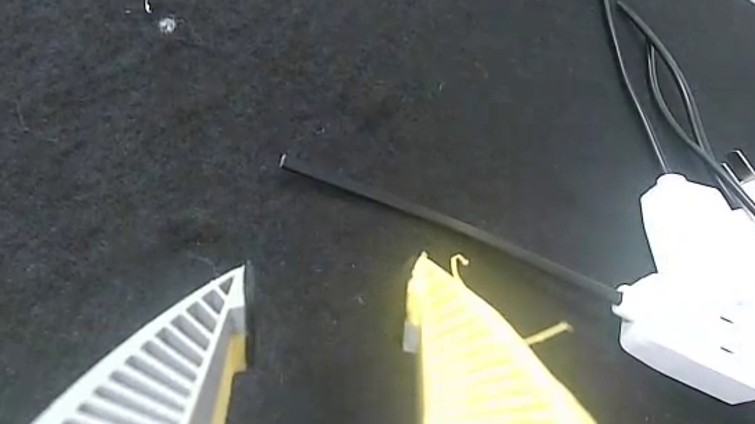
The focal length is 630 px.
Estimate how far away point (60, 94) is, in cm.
20.6
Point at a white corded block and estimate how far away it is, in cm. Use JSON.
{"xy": [700, 316], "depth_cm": 22.0}
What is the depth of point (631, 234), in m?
0.253
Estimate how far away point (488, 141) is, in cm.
25.4
